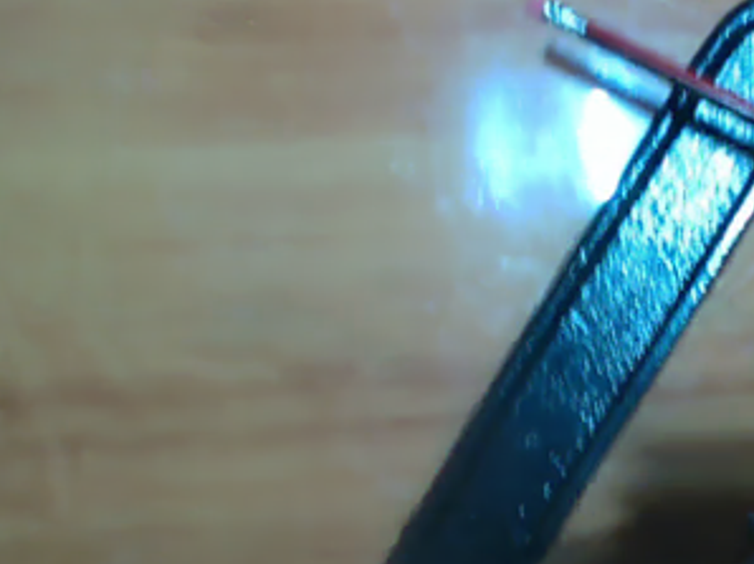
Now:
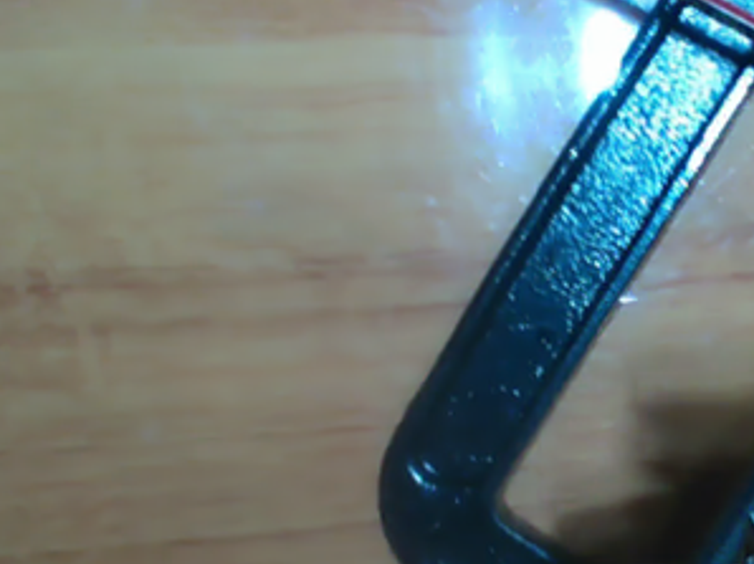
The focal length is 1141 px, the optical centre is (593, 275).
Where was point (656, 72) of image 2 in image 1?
[669, 169]
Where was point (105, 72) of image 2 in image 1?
[81, 173]
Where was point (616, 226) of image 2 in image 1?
[629, 334]
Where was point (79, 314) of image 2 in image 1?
[49, 433]
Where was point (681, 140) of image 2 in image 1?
[698, 242]
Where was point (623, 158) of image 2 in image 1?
[636, 260]
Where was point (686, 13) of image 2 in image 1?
[700, 109]
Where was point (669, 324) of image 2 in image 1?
[686, 433]
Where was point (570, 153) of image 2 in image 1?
[579, 255]
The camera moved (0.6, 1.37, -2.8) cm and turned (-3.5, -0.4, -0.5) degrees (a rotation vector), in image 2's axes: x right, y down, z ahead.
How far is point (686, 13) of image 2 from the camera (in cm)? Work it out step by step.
Same point in image 1: (700, 109)
Lens distortion: small
With the camera's turn undone = (700, 109) rotated by (3.5, 0.4, 0.5) degrees = (711, 38)
Parallax in x = 711 - 686 = 25 px
Pixels from centre = 711 - 593 = 118 px
Depth = (focal length × move right - pixels from centre × move ahead) / parallax = (1141 × 0.6 - 118 × (-2.8)) / 25 = (684.6 - (-330.4)) / 25 = 1015 / 25 = 40.6 cm
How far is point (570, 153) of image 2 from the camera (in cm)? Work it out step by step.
Same point in image 1: (579, 255)
Lens distortion: small
With the camera's turn undone = (579, 255) rotated by (3.5, 0.4, 0.5) degrees = (587, 185)
Parallax in y = 185 - 153 = 32 px
Pixels from centre = 185 - 275 = -90 px
Depth = (focal length × move down - pixels from centre × move ahead) / parallax = (1141 × 1.37 - (-90) × (-2.8)) / 32 = (1563.17 - 252) / 32 = 1311.17 / 32 = 41.0 cm
